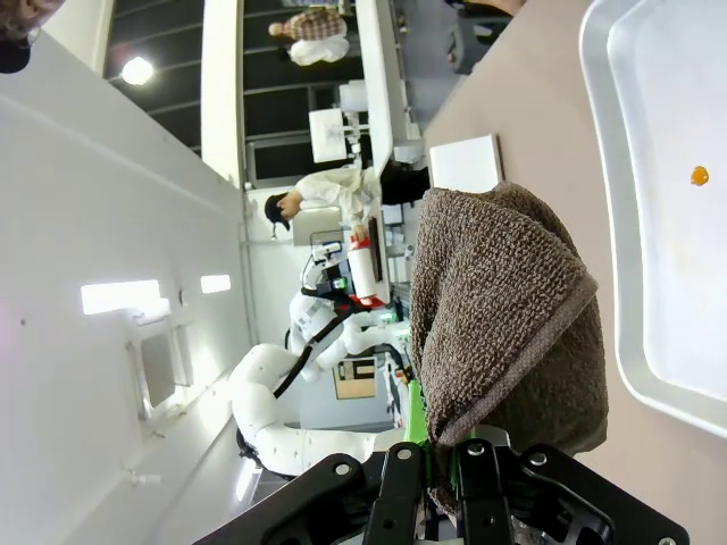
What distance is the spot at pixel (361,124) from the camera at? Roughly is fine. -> 5.11 m
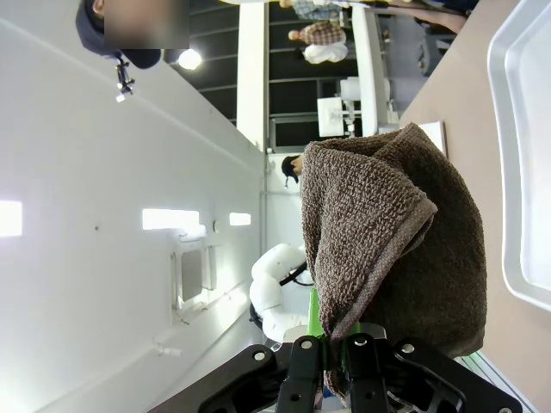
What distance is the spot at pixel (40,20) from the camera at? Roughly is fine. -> 1.23 m
